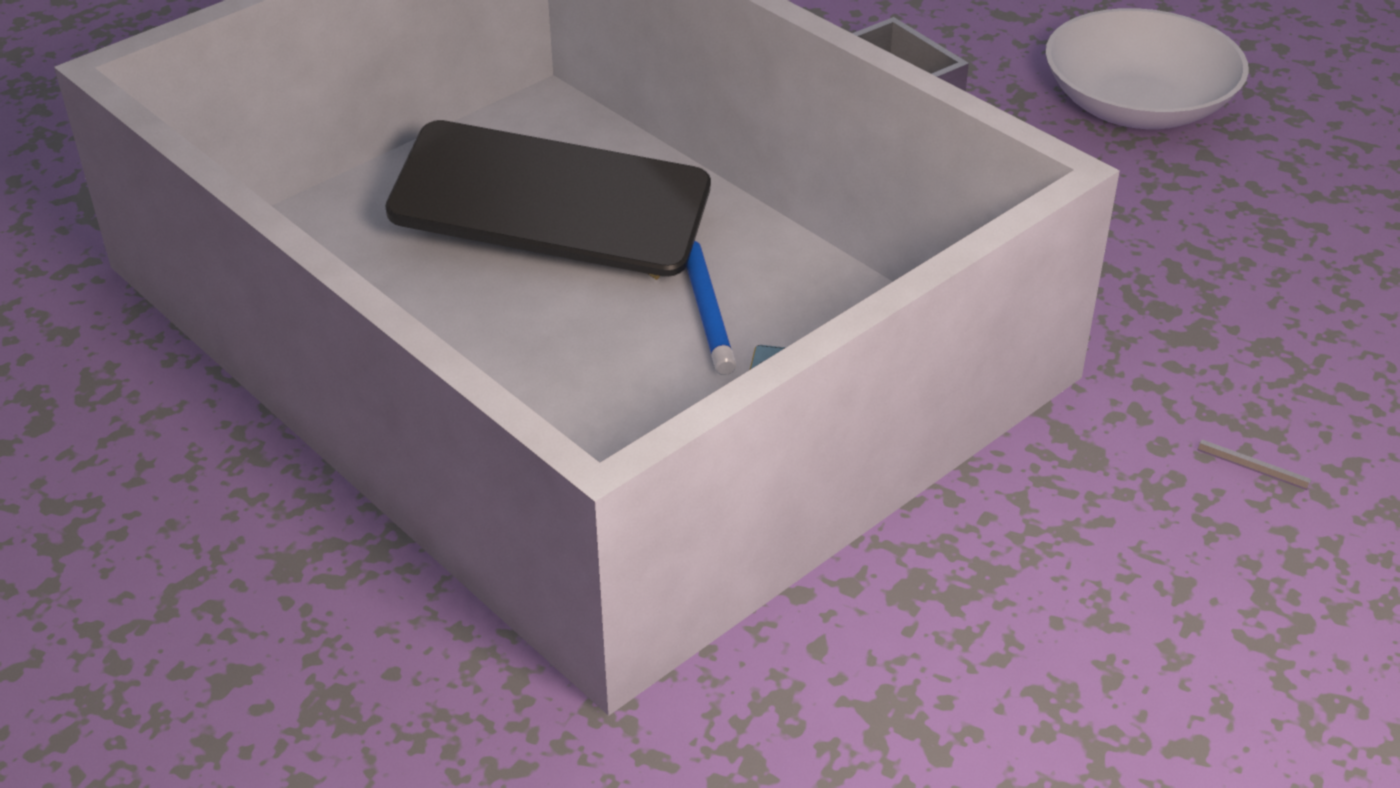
depth of the phone @ (550, 197)
(a) 493 millimeters
(b) 919 millimeters
b
depth of the bowl @ (1145, 67)
(a) 540 millimeters
(b) 2063 millimeters
(c) 1056 millimeters
c
depth of the pen @ (710, 312)
(a) 544 millimeters
(b) 1392 millimeters
(c) 870 millimeters
c
depth of point (491, 49)
(a) 1012 millimeters
(b) 634 millimeters
(c) 2578 millimeters
(d) 1616 millimeters
a
depth of point (818, 12)
(a) 1117 millimeters
(b) 745 millimeters
a
